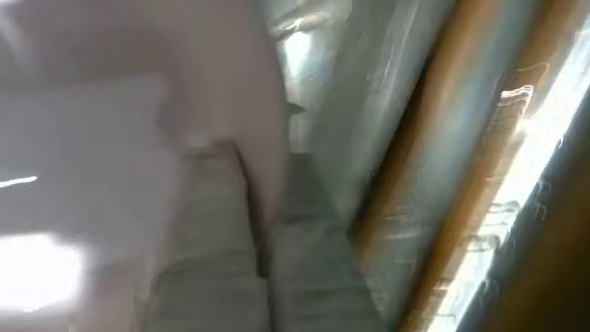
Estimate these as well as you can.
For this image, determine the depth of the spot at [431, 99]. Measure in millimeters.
155 millimeters
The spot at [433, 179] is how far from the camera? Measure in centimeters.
16.2 centimeters
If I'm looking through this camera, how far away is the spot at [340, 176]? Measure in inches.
6.1 inches
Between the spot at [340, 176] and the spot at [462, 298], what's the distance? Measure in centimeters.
5.5 centimeters
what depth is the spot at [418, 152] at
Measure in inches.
6.2 inches
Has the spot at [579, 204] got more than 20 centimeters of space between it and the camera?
no
